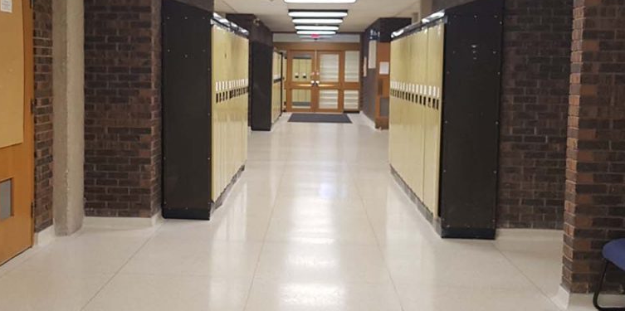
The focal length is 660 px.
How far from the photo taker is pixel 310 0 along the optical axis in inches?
449

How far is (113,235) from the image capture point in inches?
223

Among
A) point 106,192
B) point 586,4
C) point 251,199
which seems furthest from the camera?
point 251,199

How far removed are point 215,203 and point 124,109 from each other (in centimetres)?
143

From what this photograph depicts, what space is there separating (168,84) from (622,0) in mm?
3887

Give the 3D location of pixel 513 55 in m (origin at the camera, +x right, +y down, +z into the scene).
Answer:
(1.72, -0.86, 5.71)

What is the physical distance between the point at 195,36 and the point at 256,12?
8.46 metres

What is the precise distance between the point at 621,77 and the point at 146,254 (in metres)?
3.58

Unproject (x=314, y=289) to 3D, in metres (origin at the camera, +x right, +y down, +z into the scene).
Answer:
(0.01, 0.88, 4.43)

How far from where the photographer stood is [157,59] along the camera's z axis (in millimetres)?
6004

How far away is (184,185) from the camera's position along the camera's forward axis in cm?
630

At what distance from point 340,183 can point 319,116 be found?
39.2 ft

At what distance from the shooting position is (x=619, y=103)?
4112 mm

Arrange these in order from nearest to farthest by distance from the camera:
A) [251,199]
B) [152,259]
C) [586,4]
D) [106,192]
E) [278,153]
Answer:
1. [586,4]
2. [152,259]
3. [106,192]
4. [251,199]
5. [278,153]

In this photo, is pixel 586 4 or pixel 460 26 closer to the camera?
pixel 586 4

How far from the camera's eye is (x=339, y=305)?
413 cm

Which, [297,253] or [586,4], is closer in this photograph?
[586,4]

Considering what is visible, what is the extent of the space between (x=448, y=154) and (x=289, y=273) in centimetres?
195

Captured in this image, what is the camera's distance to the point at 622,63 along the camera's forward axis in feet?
13.4

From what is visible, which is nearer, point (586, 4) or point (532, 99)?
point (586, 4)

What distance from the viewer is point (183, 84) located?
619 cm

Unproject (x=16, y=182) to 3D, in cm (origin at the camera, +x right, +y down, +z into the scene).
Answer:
(-225, 21, 493)

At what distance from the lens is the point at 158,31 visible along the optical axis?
6018mm
